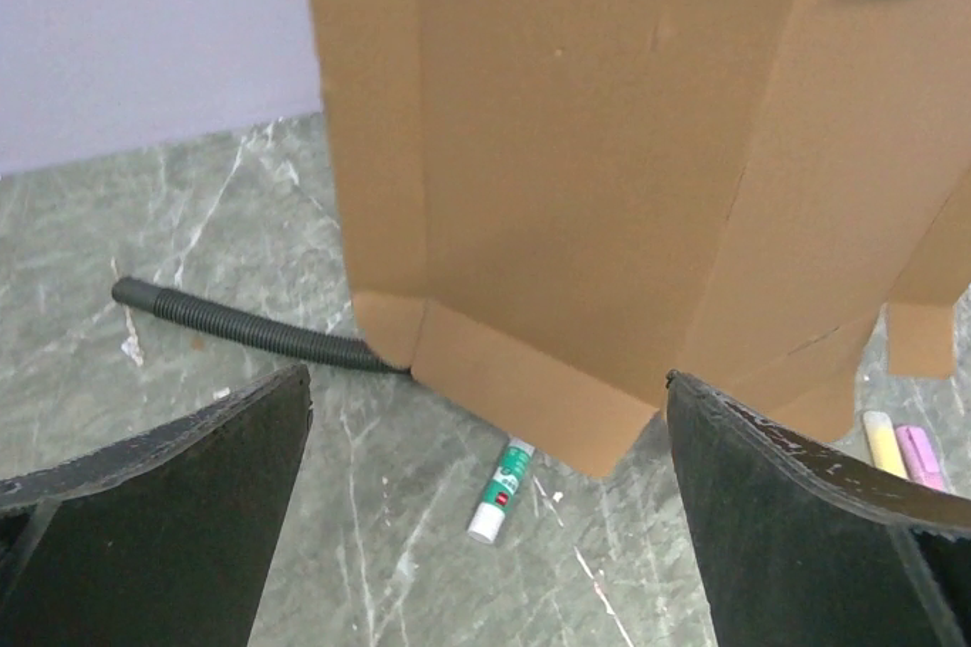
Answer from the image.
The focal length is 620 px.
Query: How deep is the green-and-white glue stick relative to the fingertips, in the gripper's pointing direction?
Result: 75 mm.
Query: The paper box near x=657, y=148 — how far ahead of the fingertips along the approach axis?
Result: 160 mm.
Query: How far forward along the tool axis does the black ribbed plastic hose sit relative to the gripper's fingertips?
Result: 193 mm.
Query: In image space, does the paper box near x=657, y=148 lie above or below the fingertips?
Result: Above.
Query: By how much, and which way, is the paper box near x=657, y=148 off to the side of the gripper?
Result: Right 73 mm.
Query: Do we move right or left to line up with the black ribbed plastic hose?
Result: Left.
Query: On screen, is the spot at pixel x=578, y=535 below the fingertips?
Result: Yes.
